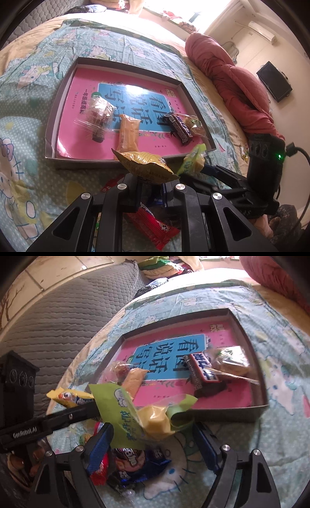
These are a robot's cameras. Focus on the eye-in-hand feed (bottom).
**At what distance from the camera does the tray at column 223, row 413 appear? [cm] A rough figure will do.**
9cm

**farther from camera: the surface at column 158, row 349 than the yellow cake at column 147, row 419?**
yes

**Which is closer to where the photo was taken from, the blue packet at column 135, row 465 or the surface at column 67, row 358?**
the blue packet at column 135, row 465

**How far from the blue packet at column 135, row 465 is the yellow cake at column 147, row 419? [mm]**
52mm

